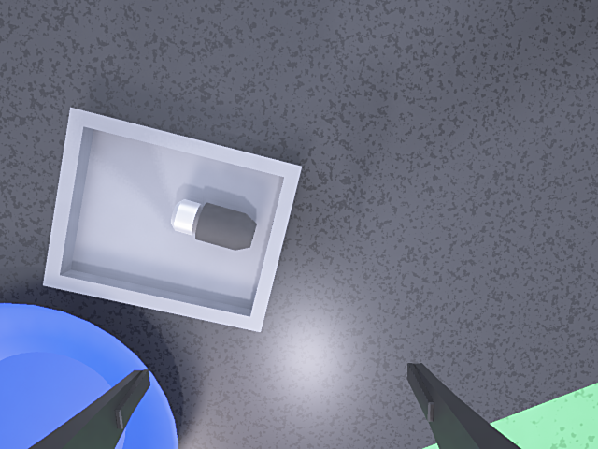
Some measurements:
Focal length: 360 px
- Is it the plate located at 68,379 or the plug located at 214,224 that's farther from the camera? Answer in a sentence.
- The plate is deeper.
- Is it the point at 542,352 or the point at 142,172 that's farther from the camera? Answer in a sentence.
- The point at 542,352 is deeper.
- How much is the distance from the tray located at 135,231 to the plate located at 68,379? Tell me briefly.
- Roughly 9.7 cm in a straight line.
